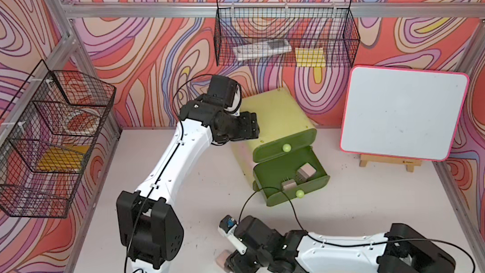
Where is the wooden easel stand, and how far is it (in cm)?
(365, 159), 108.5 cm
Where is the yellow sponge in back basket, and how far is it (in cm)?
(316, 54), 91.9 cm
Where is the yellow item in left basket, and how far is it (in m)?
(56, 158), 0.728 m
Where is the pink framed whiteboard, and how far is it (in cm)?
(388, 111), 102.7 cm
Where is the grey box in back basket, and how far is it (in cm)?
(256, 50), 90.8 cm
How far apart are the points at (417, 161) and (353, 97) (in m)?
0.297
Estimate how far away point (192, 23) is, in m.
0.961
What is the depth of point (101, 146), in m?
1.169
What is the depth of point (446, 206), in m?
1.017
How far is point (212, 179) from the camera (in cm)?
107.3
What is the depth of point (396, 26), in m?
0.974
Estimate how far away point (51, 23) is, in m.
0.890
